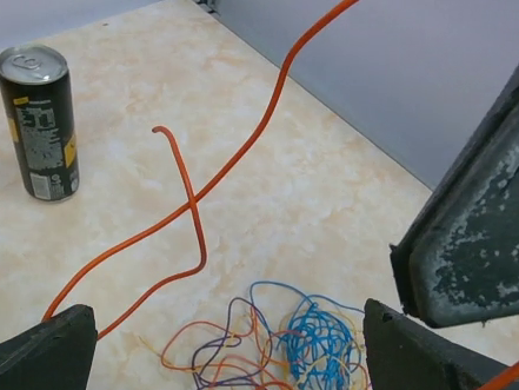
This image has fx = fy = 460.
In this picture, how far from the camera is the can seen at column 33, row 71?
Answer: 36.8cm
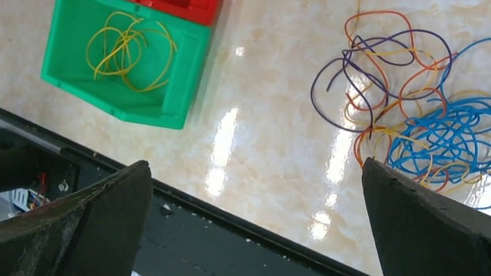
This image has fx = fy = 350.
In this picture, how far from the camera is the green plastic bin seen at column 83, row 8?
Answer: 42.2cm
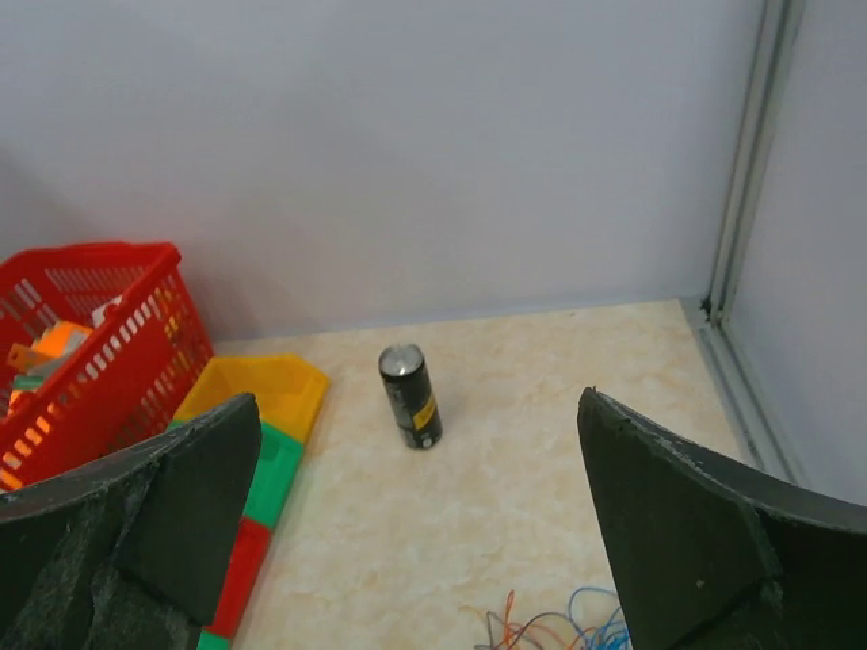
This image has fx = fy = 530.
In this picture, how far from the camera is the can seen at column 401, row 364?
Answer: 62.0cm
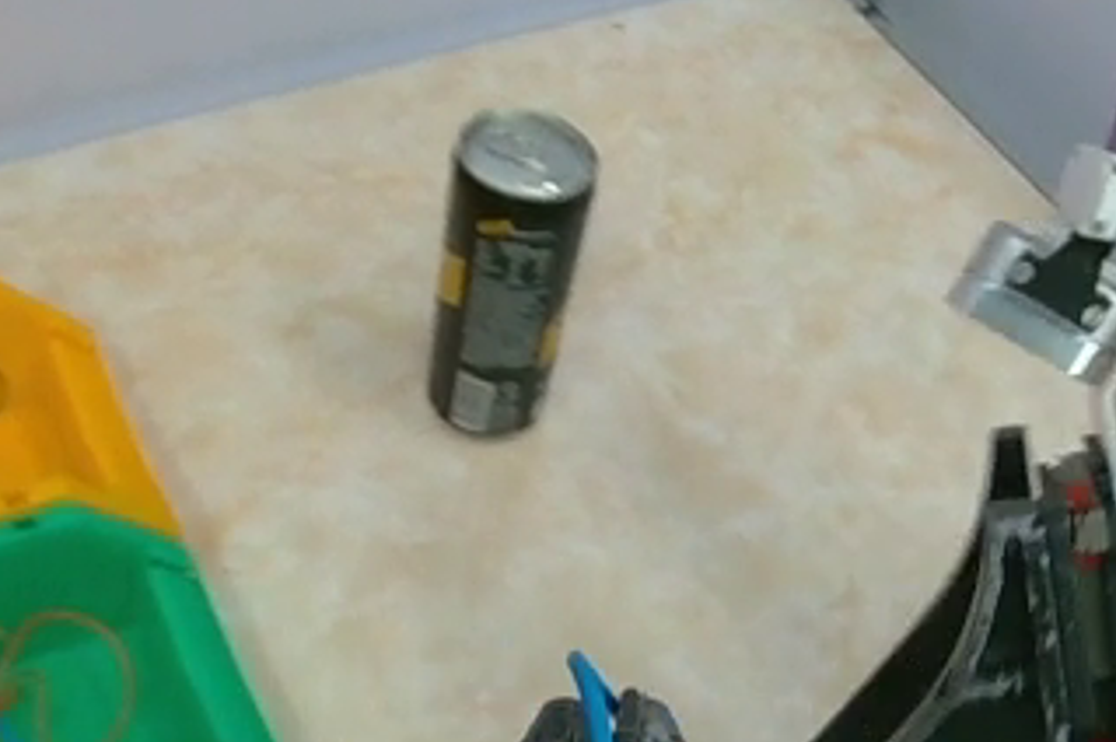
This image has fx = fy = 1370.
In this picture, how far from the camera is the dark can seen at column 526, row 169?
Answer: 52.3cm
